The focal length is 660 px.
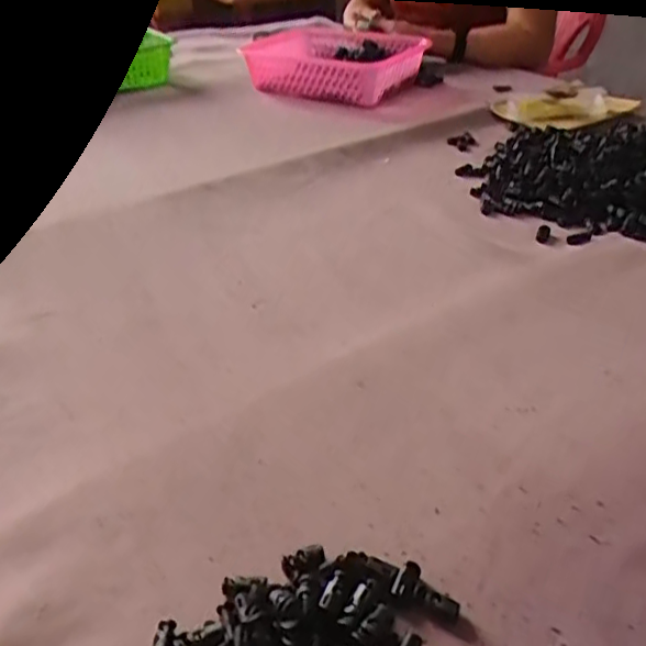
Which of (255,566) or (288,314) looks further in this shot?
(288,314)

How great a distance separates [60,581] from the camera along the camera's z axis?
0.412m

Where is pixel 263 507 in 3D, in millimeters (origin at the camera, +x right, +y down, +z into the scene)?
(-42, 129, 464)

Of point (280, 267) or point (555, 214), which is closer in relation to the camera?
point (280, 267)

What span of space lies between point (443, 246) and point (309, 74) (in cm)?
51.8

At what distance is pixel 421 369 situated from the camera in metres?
0.557

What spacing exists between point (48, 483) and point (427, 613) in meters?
0.279

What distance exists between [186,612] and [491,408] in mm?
274

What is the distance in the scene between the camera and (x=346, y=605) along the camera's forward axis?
377mm

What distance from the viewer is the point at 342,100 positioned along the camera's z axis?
1.115m

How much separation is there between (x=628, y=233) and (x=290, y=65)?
63.8 centimetres

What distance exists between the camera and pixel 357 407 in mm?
538

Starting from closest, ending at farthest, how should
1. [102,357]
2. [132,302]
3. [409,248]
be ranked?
[102,357] < [132,302] < [409,248]

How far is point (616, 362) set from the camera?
57.6cm

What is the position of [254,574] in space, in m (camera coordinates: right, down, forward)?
(-0.043, 0.158, 0.417)

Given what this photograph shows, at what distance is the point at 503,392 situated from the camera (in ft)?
1.759

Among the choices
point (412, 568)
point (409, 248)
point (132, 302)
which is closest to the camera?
point (412, 568)

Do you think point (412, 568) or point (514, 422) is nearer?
point (412, 568)

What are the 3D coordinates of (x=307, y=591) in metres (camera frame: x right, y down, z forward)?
(-0.009, 0.155, 0.383)

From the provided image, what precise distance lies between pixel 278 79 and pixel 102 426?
81.6cm

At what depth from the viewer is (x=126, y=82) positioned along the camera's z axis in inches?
47.80

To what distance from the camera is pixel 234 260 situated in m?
0.735

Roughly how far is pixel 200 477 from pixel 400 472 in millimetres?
145
